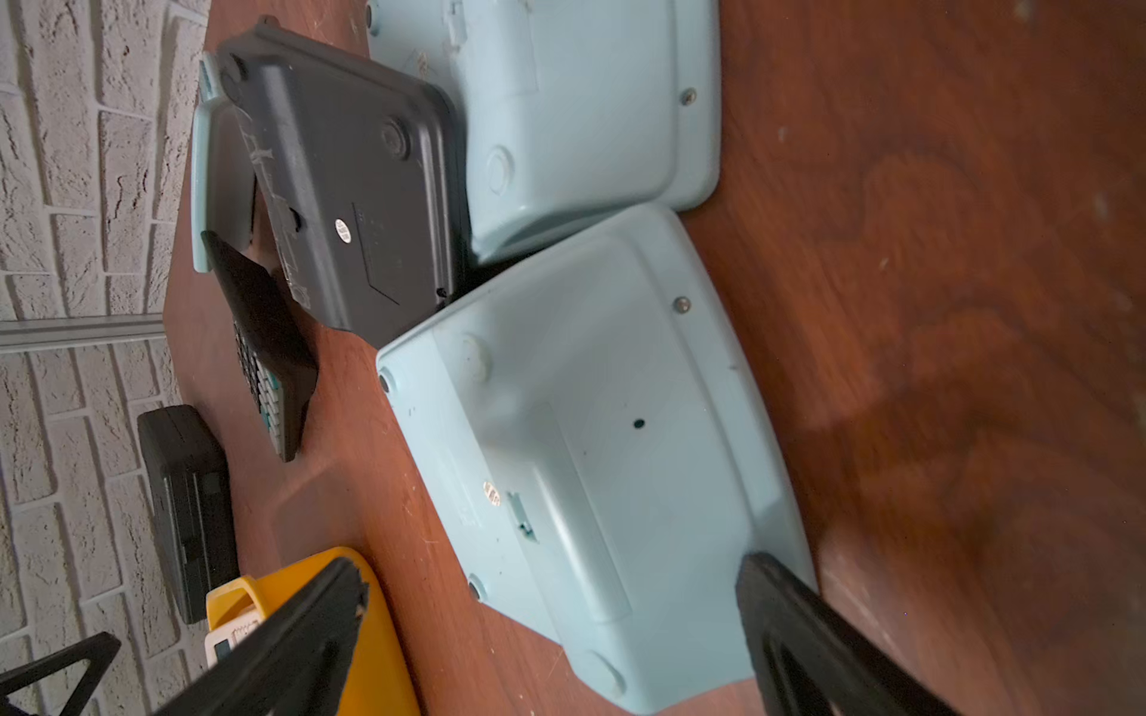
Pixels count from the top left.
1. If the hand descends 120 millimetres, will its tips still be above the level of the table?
No.
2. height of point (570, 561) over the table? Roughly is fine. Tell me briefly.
It's 40 millimetres up.
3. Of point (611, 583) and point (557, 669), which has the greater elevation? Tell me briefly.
Point (611, 583) is higher.
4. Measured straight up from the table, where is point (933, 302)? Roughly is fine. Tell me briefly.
Its height is 0 millimetres.
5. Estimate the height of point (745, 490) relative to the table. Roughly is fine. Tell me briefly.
Its height is 21 millimetres.
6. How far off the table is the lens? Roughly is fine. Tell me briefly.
The camera is at 115 millimetres.
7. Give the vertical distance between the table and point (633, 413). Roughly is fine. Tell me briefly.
It's 32 millimetres up.
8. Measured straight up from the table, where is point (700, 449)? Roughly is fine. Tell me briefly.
Its height is 26 millimetres.
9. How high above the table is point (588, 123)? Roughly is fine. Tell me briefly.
It's 24 millimetres up.
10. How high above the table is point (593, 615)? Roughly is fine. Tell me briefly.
It's 37 millimetres up.
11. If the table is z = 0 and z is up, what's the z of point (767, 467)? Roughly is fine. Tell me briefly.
Its height is 19 millimetres.
